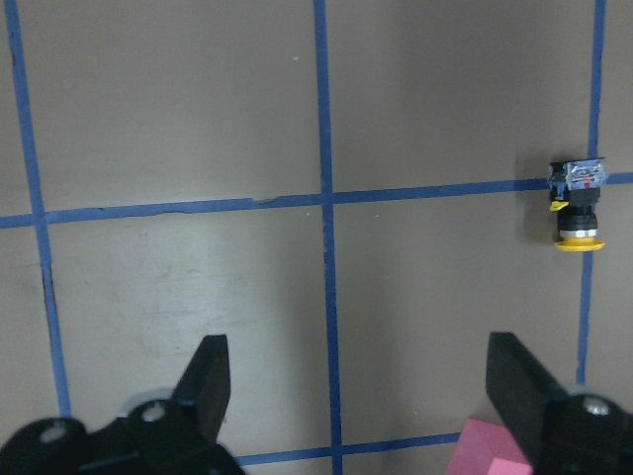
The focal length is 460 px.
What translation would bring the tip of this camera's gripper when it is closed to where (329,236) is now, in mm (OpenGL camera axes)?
(-7, 39, -242)

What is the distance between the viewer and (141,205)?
0.38 m

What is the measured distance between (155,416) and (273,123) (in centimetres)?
31.1

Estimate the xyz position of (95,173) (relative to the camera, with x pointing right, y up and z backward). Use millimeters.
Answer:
(-187, 51, -377)

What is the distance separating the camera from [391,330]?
1.377 ft

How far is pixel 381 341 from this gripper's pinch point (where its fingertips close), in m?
0.27

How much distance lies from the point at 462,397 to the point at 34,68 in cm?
46.2

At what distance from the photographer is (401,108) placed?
39.0 centimetres

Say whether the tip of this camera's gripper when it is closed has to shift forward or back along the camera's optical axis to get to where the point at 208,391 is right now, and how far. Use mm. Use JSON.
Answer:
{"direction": "back", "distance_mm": 34}

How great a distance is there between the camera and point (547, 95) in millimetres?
399

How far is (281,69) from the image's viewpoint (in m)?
0.38

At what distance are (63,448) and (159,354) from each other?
33.2 cm

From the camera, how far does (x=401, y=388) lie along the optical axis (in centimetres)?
43.0

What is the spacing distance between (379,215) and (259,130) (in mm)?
124

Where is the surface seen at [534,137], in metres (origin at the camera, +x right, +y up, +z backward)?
(0.183, 0.087, -0.404)

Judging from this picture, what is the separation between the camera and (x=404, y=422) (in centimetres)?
43.5

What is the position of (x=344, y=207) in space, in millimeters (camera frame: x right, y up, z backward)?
(17, 25, -399)

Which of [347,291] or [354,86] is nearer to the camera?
[354,86]

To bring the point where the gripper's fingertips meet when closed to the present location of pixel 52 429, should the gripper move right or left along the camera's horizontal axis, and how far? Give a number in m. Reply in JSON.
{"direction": "left", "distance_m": 0.068}

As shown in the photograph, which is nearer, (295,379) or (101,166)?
(101,166)

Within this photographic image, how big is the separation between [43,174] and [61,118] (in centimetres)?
4.8

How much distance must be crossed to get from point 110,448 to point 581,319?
44.5 cm

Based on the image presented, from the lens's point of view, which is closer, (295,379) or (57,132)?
(57,132)

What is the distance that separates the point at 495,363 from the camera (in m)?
0.14

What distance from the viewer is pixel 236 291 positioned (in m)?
0.40
